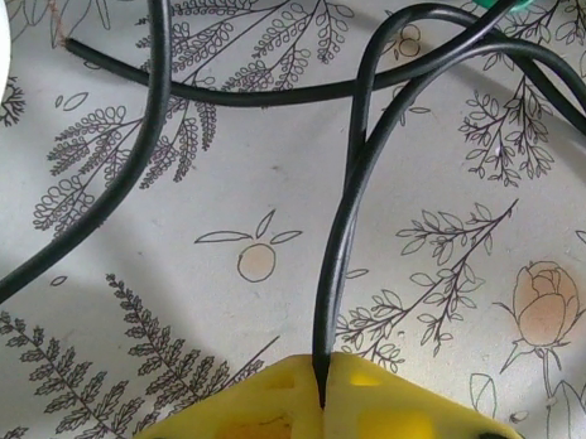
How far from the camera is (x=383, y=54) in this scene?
0.116 meters

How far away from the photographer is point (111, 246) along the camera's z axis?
0.105 metres

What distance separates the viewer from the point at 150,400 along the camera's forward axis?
0.330 feet

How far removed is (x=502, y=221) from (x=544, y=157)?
0.78 inches

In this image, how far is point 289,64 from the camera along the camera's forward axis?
4.50 inches

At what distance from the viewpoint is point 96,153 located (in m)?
0.108

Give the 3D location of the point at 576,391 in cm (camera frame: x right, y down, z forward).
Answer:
(6.2, 3.8, 10.5)

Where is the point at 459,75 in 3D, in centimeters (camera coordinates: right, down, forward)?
(4.0, -3.5, 11.6)

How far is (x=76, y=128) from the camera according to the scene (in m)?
0.109

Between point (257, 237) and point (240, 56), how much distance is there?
0.140ft

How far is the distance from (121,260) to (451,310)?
0.234 ft

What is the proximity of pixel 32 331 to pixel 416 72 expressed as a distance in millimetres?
95

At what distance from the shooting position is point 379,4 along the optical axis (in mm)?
118

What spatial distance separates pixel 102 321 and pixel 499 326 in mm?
84

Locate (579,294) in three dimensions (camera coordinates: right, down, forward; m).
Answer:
(0.065, 0.017, 0.109)

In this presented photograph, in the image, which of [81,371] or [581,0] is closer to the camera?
[81,371]

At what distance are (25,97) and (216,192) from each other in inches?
1.85

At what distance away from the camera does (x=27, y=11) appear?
113 mm

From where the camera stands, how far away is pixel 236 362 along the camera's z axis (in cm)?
10.3
